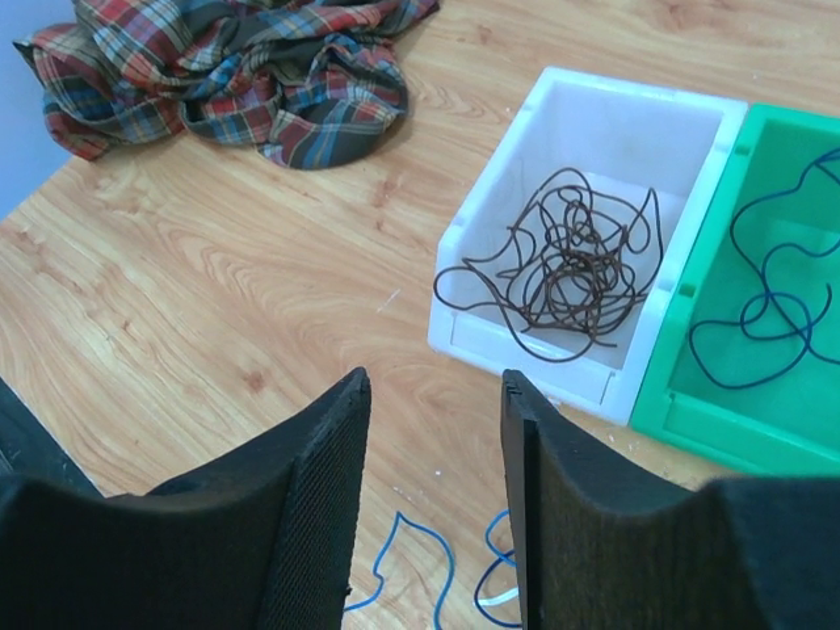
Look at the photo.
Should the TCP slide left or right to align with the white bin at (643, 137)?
Right

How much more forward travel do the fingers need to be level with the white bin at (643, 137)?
222 mm

